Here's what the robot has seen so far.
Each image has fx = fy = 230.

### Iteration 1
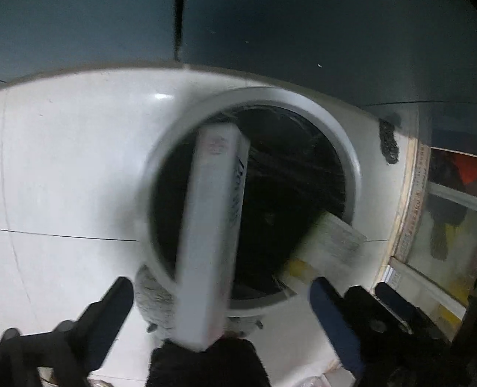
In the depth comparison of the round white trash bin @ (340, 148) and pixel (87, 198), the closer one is the round white trash bin @ (340, 148).
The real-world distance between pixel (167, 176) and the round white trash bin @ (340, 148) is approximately 7 in.
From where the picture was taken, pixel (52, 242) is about 16 in away.
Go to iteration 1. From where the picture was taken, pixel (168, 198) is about 9 in away.
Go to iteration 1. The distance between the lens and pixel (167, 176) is 9 in.

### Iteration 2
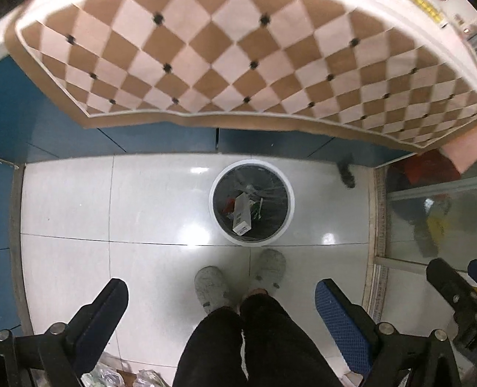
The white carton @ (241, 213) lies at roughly 29 in from the camera.
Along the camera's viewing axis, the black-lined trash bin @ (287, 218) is 27 in out.
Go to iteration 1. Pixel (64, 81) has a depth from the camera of 13 in.
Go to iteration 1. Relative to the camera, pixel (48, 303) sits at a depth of 17 in.
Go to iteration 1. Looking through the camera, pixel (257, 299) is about 11 in away.
